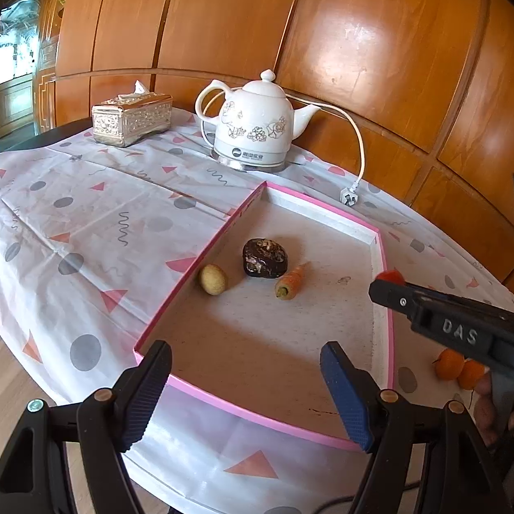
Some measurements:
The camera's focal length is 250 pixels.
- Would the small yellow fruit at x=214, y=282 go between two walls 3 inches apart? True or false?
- true
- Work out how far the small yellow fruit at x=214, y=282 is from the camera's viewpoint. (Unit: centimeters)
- around 20.8 centimeters
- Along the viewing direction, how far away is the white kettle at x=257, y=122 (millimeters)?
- around 370 millimeters
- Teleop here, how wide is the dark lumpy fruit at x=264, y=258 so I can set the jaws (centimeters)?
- around 4.4 centimeters
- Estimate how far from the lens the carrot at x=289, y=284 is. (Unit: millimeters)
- around 222 millimeters
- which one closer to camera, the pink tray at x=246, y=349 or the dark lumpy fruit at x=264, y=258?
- the pink tray
